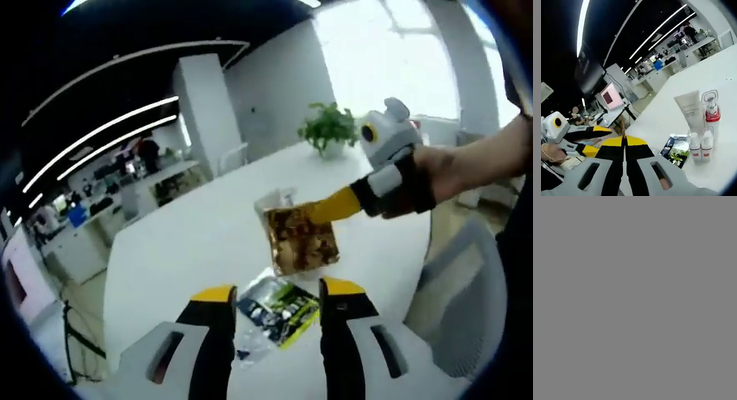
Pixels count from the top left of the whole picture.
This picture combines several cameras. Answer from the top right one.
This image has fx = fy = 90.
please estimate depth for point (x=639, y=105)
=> approximately 3.502m
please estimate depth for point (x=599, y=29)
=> approximately 1.794m
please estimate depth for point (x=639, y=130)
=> approximately 0.519m
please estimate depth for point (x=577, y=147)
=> approximately 0.128m
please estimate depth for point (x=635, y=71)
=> approximately 5.611m
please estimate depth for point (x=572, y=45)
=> approximately 1.465m
